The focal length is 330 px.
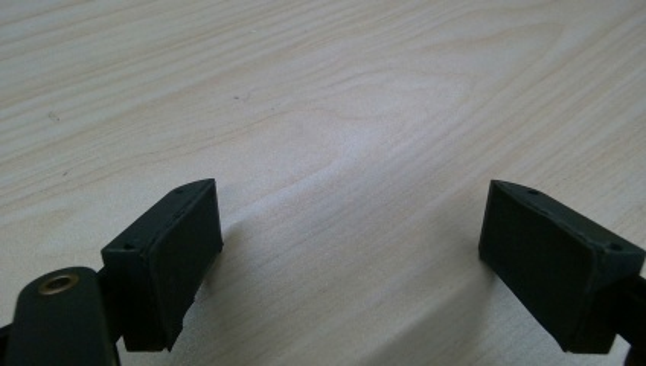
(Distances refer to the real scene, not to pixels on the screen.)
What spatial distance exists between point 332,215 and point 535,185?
2.81 inches

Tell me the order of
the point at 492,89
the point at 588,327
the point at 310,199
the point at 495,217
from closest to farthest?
the point at 588,327 < the point at 495,217 < the point at 310,199 < the point at 492,89

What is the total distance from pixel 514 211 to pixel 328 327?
0.190ft

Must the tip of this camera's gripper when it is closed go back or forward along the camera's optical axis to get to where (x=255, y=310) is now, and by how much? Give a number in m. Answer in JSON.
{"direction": "back", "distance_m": 0.017}

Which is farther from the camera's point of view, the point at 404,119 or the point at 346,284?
the point at 404,119

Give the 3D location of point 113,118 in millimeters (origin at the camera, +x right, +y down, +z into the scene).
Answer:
(-81, -25, 127)

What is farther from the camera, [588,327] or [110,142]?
[110,142]

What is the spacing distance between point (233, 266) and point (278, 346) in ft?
0.088

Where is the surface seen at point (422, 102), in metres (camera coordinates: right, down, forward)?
(0.039, -0.032, 0.130)

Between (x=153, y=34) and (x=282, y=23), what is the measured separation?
0.059 m

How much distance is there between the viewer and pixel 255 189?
0.372 feet

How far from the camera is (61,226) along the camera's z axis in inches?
4.22

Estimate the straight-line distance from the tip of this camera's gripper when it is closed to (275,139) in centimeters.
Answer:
3.7

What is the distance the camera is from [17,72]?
13.8 centimetres

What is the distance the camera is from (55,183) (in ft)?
0.375

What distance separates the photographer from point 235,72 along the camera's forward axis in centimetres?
13.8

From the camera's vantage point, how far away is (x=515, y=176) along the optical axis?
0.115m

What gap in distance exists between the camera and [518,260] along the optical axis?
0.256 ft

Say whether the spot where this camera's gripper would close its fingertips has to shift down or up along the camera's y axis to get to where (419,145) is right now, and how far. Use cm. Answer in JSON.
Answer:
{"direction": "up", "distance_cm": 2.1}

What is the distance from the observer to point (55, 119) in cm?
12.7

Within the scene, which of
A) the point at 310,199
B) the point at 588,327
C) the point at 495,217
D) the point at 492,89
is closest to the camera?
the point at 588,327

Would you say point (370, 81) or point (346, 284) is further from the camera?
point (370, 81)

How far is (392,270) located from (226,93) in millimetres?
93

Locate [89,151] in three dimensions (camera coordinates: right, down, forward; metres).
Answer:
(-0.086, -0.012, 0.120)

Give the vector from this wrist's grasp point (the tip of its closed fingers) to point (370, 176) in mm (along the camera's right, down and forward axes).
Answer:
(7, -10, 2)

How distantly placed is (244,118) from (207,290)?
6.4 cm

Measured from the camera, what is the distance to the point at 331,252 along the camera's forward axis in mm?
103
